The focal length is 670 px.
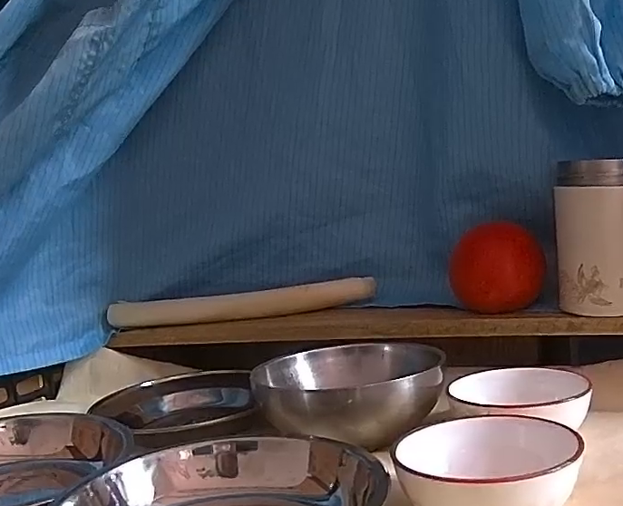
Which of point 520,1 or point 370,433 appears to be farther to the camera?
point 520,1

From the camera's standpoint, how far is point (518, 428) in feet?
1.065

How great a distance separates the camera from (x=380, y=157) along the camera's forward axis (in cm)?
57.3

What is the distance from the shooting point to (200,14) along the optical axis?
0.522m

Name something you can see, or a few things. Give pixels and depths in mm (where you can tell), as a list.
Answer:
- shelf (492, 327): 468 mm
- steel plates (3, 477): 369 mm
- white bowls (488, 477)
- white flask (601, 237): 434 mm
- steel bowl (347, 391): 381 mm
- rolling pin (243, 305): 563 mm

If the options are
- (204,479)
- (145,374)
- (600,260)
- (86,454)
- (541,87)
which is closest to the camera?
(204,479)

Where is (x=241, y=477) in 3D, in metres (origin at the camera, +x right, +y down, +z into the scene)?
(-0.037, 0.108, 0.318)

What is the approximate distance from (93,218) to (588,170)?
16.10 inches

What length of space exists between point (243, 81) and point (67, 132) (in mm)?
174

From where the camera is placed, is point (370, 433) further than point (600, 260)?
No

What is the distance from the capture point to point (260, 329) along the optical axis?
534mm

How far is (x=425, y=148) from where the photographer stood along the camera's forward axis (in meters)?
0.554

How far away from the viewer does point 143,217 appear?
59.8cm

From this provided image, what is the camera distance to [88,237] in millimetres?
580

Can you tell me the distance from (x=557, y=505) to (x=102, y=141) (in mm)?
425

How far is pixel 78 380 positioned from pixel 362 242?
0.284 meters

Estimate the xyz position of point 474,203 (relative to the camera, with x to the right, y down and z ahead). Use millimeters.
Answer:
(129, -42, 531)

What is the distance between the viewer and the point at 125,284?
60.1 centimetres
